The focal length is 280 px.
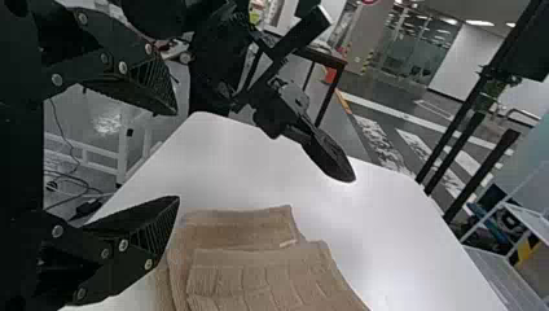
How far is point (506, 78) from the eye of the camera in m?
1.665

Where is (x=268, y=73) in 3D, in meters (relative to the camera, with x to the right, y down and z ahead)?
(-0.013, -0.107, 0.370)

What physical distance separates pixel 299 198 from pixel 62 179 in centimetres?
147.3

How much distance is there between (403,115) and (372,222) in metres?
5.449

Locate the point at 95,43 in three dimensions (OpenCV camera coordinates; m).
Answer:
(-0.080, -0.048, 0.121)

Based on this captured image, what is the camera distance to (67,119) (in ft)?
6.255

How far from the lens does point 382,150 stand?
3.335 m

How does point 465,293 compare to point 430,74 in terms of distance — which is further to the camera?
point 430,74

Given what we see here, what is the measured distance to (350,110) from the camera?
175.22 inches

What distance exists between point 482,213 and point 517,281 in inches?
24.93

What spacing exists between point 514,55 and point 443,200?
4.856ft

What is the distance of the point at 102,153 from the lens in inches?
57.40

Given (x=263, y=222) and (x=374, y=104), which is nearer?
(x=263, y=222)

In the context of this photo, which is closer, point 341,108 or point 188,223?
point 188,223

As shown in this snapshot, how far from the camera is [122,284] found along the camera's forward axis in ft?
0.433

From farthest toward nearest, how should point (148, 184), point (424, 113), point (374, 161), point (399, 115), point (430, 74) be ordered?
point (430, 74), point (424, 113), point (399, 115), point (374, 161), point (148, 184)

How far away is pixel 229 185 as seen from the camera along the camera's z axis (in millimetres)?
476

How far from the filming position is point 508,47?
62.50 inches

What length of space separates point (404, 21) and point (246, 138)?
7.738m

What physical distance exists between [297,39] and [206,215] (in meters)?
0.257

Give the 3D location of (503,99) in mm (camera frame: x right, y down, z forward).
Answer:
(6720, -1653, 8339)

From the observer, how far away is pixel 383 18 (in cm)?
691.4

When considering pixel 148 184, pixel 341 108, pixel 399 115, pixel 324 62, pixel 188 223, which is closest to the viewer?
pixel 188 223
